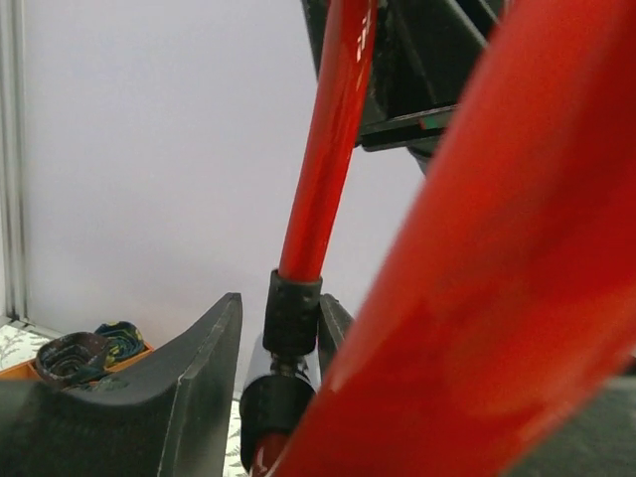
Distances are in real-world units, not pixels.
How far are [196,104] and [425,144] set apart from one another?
0.550 metres

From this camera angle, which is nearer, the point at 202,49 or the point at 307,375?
the point at 307,375

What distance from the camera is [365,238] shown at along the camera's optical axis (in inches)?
26.58

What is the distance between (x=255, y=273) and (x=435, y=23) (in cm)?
62.2

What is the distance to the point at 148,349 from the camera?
28.44 inches

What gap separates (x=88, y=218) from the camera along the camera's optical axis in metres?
0.721

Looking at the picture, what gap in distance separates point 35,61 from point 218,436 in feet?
2.504

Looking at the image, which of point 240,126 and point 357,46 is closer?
point 357,46

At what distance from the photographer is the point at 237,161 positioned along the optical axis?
2.158 feet

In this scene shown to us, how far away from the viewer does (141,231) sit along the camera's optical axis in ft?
2.352

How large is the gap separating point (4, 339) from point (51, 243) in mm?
186

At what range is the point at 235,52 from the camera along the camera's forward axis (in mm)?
603

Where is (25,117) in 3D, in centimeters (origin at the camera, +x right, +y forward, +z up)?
(-49.0, 67.4, 20.2)

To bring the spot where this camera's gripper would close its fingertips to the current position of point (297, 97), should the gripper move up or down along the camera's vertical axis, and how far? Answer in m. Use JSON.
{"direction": "up", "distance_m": 0.222}

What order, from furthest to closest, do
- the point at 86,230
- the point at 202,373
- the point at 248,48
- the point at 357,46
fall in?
1. the point at 86,230
2. the point at 248,48
3. the point at 357,46
4. the point at 202,373

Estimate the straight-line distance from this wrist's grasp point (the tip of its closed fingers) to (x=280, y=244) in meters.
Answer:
0.549

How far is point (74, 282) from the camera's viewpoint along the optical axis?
2.521ft

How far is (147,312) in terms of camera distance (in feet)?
2.513

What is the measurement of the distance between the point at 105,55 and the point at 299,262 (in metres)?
0.660

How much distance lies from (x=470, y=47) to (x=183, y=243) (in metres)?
0.654

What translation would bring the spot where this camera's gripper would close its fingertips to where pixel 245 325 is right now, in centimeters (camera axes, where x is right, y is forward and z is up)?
(-11.5, 60.1, -13.4)

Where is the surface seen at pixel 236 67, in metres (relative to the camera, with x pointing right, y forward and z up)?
(-0.119, 0.610, 0.247)

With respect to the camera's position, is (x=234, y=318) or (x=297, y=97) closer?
(x=234, y=318)

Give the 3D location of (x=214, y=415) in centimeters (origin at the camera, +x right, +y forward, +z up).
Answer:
(-2.1, 8.6, -3.6)

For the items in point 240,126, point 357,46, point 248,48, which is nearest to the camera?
point 357,46

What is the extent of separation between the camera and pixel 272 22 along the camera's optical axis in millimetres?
583

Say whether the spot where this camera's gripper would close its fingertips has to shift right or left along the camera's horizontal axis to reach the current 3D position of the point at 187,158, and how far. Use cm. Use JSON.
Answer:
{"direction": "left", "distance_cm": 19.5}
